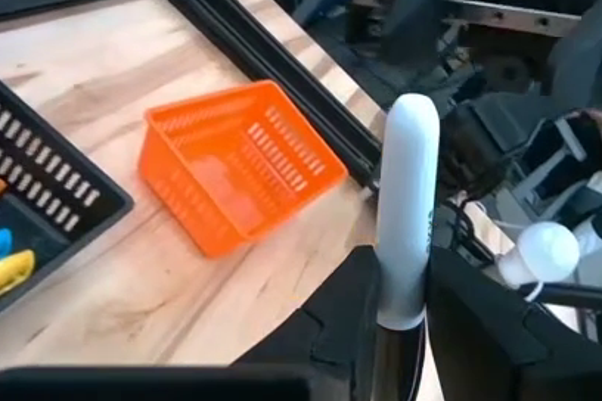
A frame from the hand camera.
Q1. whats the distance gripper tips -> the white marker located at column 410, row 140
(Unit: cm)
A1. 3.5

